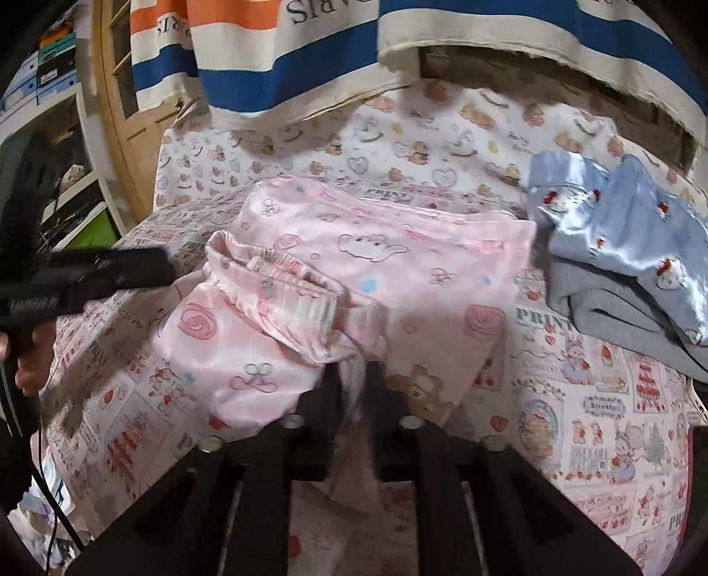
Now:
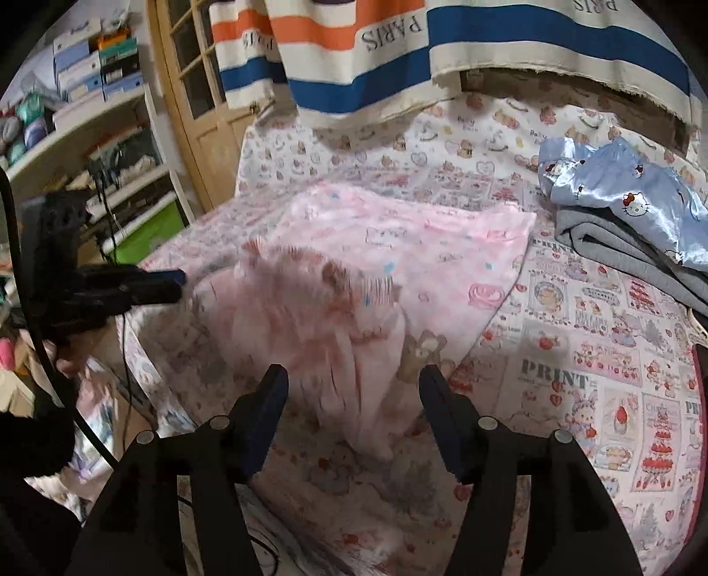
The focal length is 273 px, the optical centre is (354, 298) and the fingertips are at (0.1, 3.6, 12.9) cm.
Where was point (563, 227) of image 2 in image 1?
[563, 293]
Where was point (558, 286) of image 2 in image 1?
[552, 405]
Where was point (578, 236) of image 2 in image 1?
[584, 309]
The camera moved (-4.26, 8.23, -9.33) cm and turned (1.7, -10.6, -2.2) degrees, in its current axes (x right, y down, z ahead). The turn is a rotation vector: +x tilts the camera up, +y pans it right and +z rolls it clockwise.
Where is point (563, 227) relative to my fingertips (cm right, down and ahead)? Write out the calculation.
Match in image 1: (563, 293)
Lens distortion: too large to triangulate
Estimated depth ≈ 22.0 cm
Right of the camera ≈ 22.4 cm
Down from the camera ≈ -7.6 cm
Offset = (right, down, depth) − fingertips = (22.4, -7.6, 22.0) − (0.1, 3.6, 12.9) = (22.3, -11.2, 9.1) cm
Would the fingertips close on that exact spot? no
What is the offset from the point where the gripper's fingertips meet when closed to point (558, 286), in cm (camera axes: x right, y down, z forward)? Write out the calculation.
Match in image 1: (552, 405)
Lens distortion: too large to triangulate
Estimated depth ≈ 18.9 cm
Right of the camera ≈ 17.9 cm
Down from the camera ≈ -1.1 cm
Offset = (right, down, depth) − fingertips = (17.9, -1.1, 18.9) − (0.1, 3.6, 12.9) = (17.8, -4.7, 6.0) cm
Would the fingertips close on that exact spot? no
